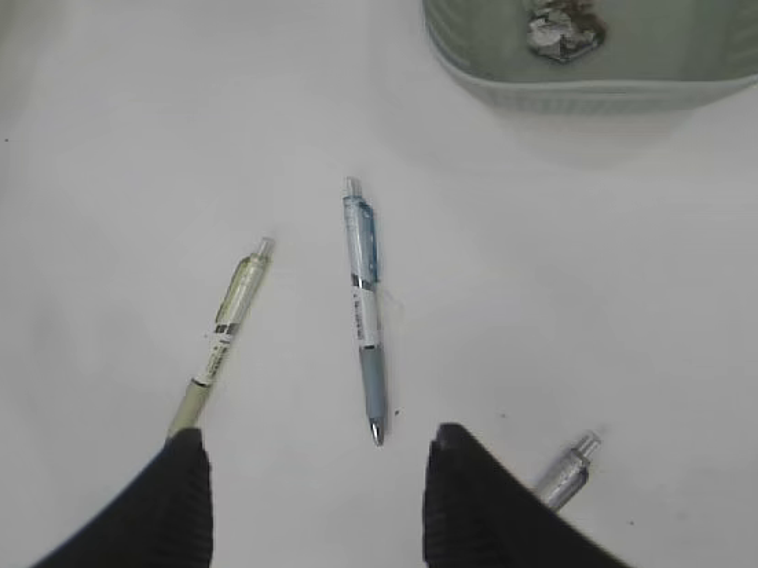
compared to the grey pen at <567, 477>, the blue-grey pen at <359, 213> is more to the left in this shot.
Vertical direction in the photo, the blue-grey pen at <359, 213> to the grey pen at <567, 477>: down.
